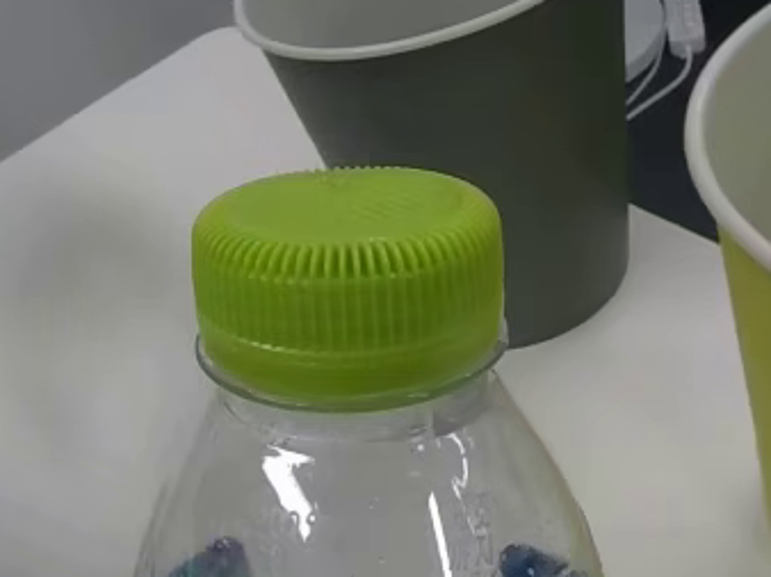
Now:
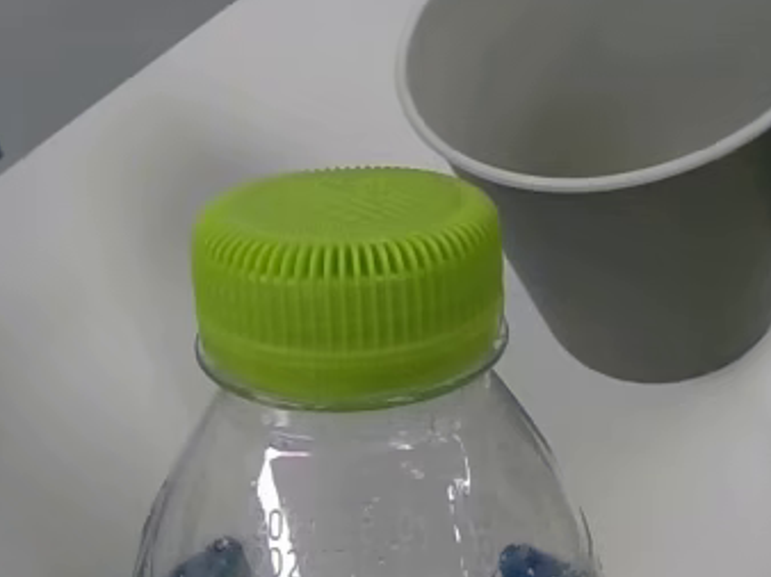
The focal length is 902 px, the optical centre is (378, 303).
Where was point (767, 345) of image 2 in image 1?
[616, 304]
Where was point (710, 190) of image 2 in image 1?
[522, 57]
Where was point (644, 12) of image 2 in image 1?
out of view
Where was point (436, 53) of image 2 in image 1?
[276, 8]
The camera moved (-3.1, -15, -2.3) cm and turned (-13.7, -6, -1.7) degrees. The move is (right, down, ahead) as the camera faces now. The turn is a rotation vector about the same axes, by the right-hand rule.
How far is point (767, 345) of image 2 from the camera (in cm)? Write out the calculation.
In image 1: (616, 304)
Lens distortion: small
Without the rotation = (616, 304) rotated by (13.7, 6, 1.7) degrees = (732, 89)
Disparity in y = 89 - 345 = -256 px
Pixels from centre = 89 - 303 = -214 px
Depth = (focal length × move down - pixels from centre × move ahead) / disparity = (902 × (-15) - (-214) × (-2.3)) / (-256) = (-13530 - 492.2) / (-256) = -14022.2 / (-256) = 54.8 cm
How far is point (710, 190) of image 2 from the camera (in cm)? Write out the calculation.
In image 1: (522, 57)
Lens distortion: small
Without the rotation = (522, 57) rotated by (13.7, 6, 1.7) degrees = (653, -199)
Disparity in y = -199 - 190 = -389 px
Pixels from centre = -199 - 303 = -502 px
Depth = (focal length × move down - pixels from centre × move ahead) / disparity = (902 × (-15) - (-502) × (-2.3)) / (-389) = (-13530 - 1154.6) / (-389) = -14684.6 / (-389) = 37.7 cm
